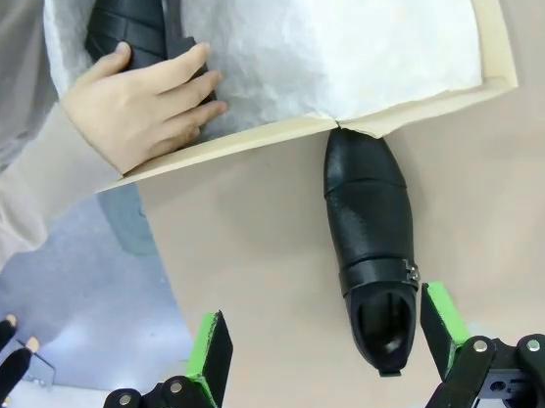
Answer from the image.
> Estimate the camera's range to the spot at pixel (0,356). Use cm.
Its depth is about 189.6 centimeters.
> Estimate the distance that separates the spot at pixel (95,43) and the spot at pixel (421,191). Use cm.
About 37.1 centimeters apart.
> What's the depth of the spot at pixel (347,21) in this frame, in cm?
Estimated at 23.6 centimeters.
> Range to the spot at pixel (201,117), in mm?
About 288 millimeters.
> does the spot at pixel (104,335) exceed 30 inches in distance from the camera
yes
